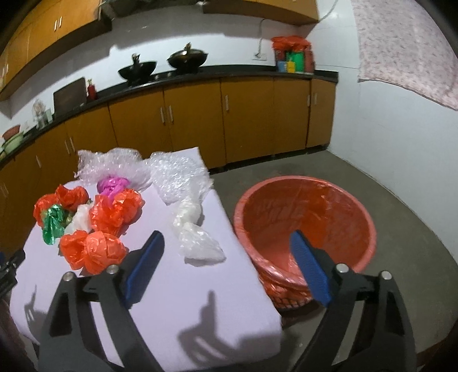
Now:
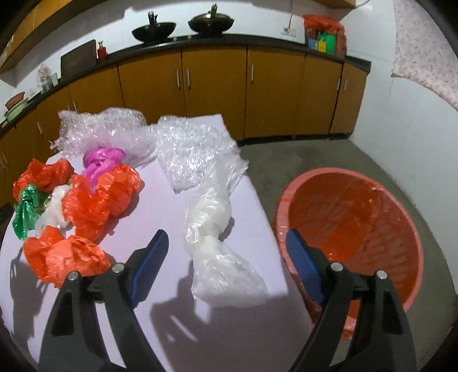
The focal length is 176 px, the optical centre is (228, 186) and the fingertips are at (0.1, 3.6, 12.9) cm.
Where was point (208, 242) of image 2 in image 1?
[186, 224]
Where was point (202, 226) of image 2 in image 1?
[182, 217]
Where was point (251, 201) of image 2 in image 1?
[215, 204]
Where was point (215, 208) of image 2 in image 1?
[190, 207]
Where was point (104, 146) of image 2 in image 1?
[113, 176]
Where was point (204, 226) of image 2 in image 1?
[184, 217]
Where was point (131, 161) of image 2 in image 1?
[133, 187]
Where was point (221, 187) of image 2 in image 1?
[194, 196]
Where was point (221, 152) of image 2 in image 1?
[195, 175]
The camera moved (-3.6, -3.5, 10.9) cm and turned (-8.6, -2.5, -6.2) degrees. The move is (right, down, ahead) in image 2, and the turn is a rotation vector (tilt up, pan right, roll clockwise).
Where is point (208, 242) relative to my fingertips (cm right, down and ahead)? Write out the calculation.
Match in image 1: (186, 224)
Lens distortion: small
With the camera's turn undone = (186, 224) rotated by (8.6, 2.5, 6.2) degrees = (192, 193)
Disparity in y = 193 - 242 = -49 px
Pixels from centre = 193 - 186 = 7 px
Depth = (focal length · move down - pixels from centre · move ahead) / disparity = (176 · (-3.5) - 7 · 10.9) / (-49) = (-616 - 76.3) / (-49) = -692.3 / (-49) = 14.1 cm
Right of the camera = (x - centre x) · depth / focal length = (208 - 228) · 14.1 / 176 = -1.6 cm
Down from the camera = (y - centre y) · depth / focal length = (242 - 186) · 14.1 / 176 = 4.5 cm
From the fingertips = (right, down, depth) - fingertips = (-1.6, 4.5, 14.1) - (0.1, 3.6, 12.9) = (-1.7, 0.9, 1.2) cm
Between the fingers? maybe
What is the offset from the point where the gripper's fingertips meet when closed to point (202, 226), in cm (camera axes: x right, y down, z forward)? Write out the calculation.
Match in image 1: (182, 217)
Lens distortion: small
With the camera's turn undone = (182, 217) rotated by (8.6, 2.5, 6.2) degrees = (189, 186)
Disparity in y = 186 - 226 = -40 px
Pixels from centre = 186 - 186 = 0 px
Depth = (focal length · move down - pixels from centre · move ahead) / disparity = (176 · (-3.5) - 0 · 10.9) / (-40) = (-616 - 0) / (-40) = -616 / (-40) = 15.4 cm
Right of the camera = (x - centre x) · depth / focal length = (202 - 228) · 15.4 / 176 = -2.3 cm
Down from the camera = (y - centre y) · depth / focal length = (226 - 186) · 15.4 / 176 = 3.5 cm
From the fingertips = (right, down, depth) - fingertips = (-2.3, 3.5, 15.4) - (0.1, 3.6, 12.9) = (-2.4, -0.1, 2.5) cm
Between the fingers? no
